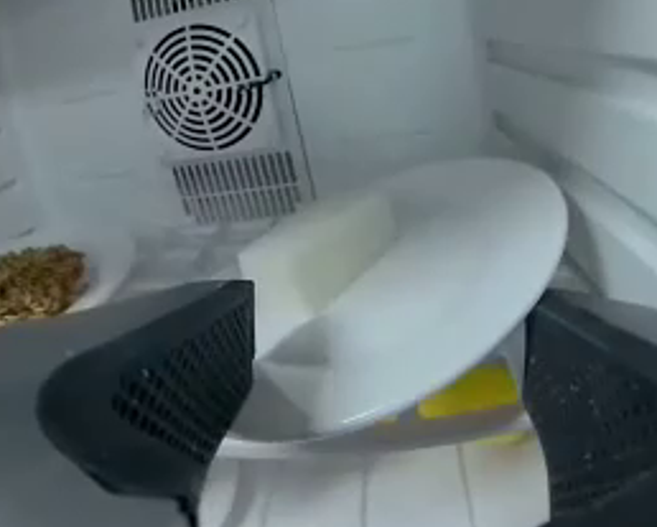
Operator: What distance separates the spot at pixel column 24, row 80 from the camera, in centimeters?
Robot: 23.4
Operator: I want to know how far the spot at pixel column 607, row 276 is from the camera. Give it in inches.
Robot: 4.5
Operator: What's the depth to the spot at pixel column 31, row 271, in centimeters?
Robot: 18.8
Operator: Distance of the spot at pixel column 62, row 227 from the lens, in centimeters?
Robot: 29.8
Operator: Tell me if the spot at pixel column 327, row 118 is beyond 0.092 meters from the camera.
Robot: Yes
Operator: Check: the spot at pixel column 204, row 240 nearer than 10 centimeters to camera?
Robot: No
